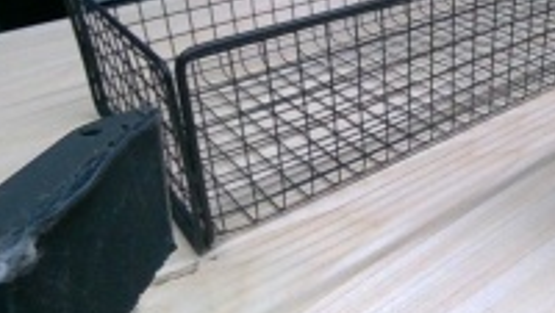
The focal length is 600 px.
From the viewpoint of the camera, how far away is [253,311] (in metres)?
0.214

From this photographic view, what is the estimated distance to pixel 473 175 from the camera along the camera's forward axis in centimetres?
25.8

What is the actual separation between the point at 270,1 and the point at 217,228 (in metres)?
0.282

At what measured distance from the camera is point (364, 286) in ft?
0.702

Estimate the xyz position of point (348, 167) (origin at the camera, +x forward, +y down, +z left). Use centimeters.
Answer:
(27.7, 0.5, -3.3)

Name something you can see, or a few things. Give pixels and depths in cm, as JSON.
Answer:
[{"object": "basket", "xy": [362, 31], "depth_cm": 41.4}]

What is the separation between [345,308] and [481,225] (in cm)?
6.5

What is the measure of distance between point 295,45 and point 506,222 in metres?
0.218

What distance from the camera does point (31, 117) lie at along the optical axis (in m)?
0.359

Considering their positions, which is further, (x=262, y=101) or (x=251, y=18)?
(x=251, y=18)

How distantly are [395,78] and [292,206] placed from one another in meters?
0.126

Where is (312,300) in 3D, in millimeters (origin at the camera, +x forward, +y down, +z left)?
(213, 49, -13)

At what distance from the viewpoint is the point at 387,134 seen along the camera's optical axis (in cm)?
29.3

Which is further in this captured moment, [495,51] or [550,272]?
[495,51]

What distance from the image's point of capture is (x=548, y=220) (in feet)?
0.742

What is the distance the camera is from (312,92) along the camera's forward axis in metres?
0.342

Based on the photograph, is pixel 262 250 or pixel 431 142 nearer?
pixel 262 250

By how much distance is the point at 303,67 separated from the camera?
0.374 metres
